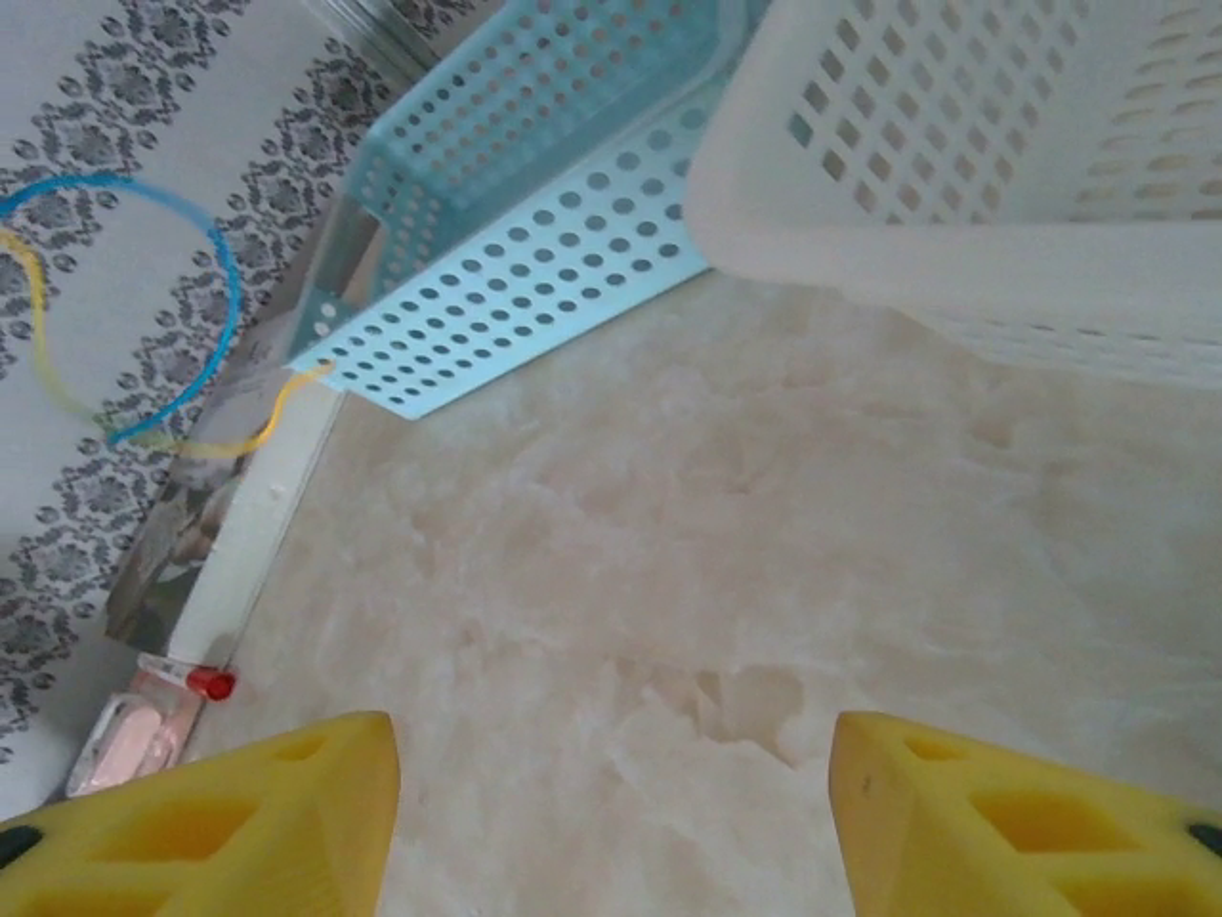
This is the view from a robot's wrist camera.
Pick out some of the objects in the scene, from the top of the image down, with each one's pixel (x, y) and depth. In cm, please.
- light blue plastic basket: [547, 96]; 47.3 cm
- white plastic basket: [1030, 182]; 22.9 cm
- small red object: [209, 682]; 45.2 cm

